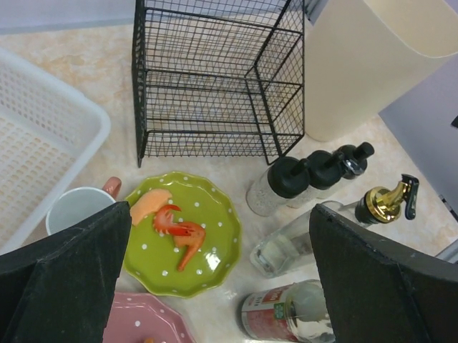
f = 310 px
If the bottle at [282, 182] rolls and bumps the mug at [84, 200], does the mug at [84, 200] get pushed left or right as the camera sees it?
(A) right
(B) left

B

If the wrist camera rolled 180 degrees about its lens axis, on which side of the gold pourer at [383, 199] would the mug at [84, 200] appear, left or right?
(A) left
(B) right

B

Would the centre of the photo get closer to the pink plate at [143, 319] if the pink plate at [143, 319] were nudged slightly rightward?
(A) yes
(B) no

A

If a cursor that belongs on the bottle at [282, 182] sat on the gold pourer at [383, 199] instead, which way would it be off, right or left?
(A) right
(B) left

A

